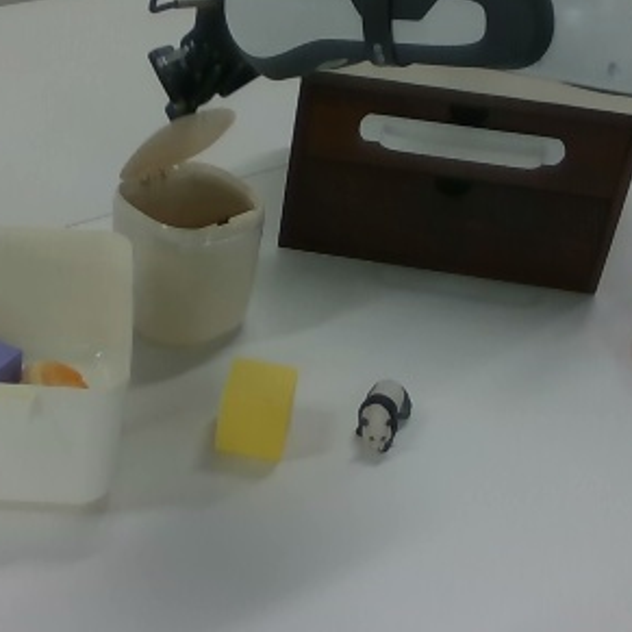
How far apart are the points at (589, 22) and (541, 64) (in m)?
0.038
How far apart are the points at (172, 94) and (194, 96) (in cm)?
2.7
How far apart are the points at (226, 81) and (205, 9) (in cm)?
8.9
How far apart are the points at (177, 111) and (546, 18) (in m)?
0.482
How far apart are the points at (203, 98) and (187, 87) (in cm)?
2.1
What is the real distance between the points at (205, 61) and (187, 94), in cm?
5.1
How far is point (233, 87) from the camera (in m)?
1.184
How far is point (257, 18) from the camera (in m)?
0.890
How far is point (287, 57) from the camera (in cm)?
89.4
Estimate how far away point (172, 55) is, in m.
1.111
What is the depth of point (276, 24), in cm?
88.2
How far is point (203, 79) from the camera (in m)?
1.137
